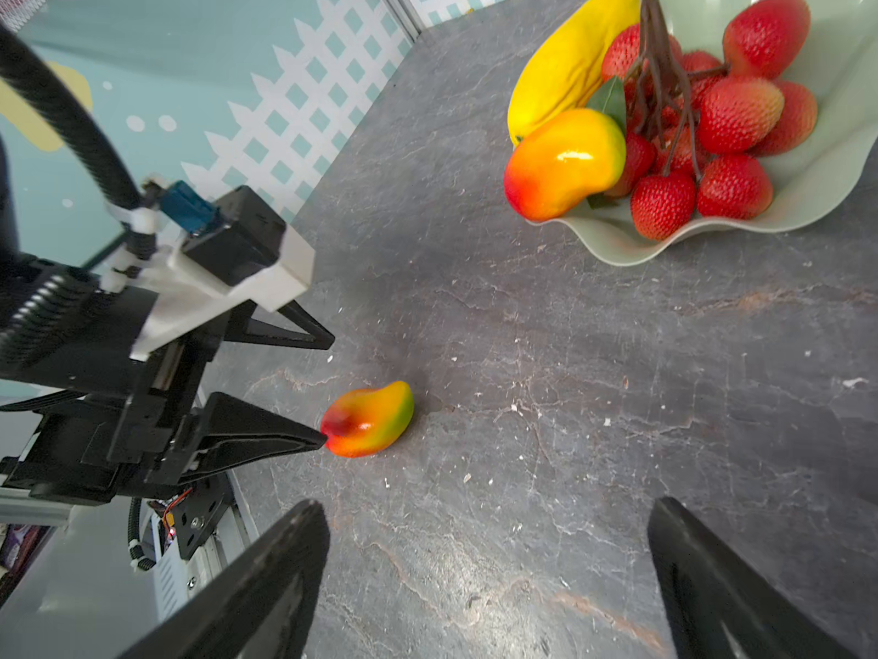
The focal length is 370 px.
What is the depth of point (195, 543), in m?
0.371
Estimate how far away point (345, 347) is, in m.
0.400
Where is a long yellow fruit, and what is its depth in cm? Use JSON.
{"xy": [560, 78], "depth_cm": 24.5}
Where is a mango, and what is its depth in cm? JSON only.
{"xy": [568, 163], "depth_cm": 20.2}
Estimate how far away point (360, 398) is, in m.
0.289
